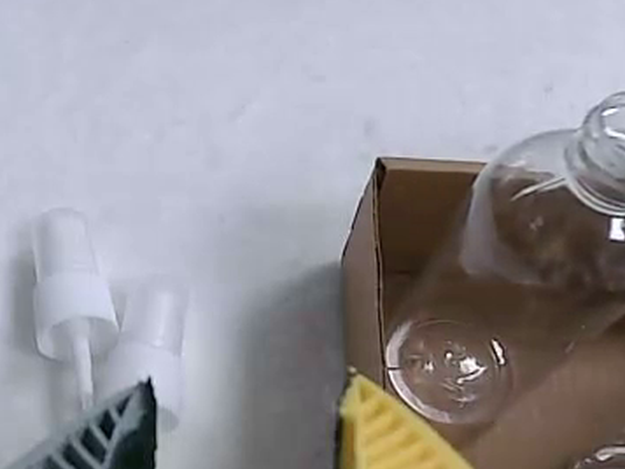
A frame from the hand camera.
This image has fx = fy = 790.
Q: distance between the surface at (352, 130) and the surface at (277, 168)? I need it in centimetres. Roughly is fine. Return JSON.
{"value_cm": 3}
How far is the surface at (216, 240) to the surface at (519, 28)? I need it in centimetres. Roughly is fine. Return JSON.
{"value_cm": 16}
depth of the surface at (102, 13)
I need it in centimetres. Roughly is fine. Return JSON.
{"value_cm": 29}
Which has the lower depth value, the surface at (249, 289) or the surface at (519, 28)? Return JSON.
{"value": "surface at (249, 289)"}
So how far away from us is the surface at (216, 240) in this picture? I need it in centimetres. Roughly is fine. Return JSON.
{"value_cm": 26}
What's the camera's distance to the surface at (247, 188)? I need it in centimetres. Roughly is fine. Return JSON.
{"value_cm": 27}
For this image, determine the depth of the surface at (352, 130). I need it in centimetres. Roughly is fine. Return JSON.
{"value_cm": 29}
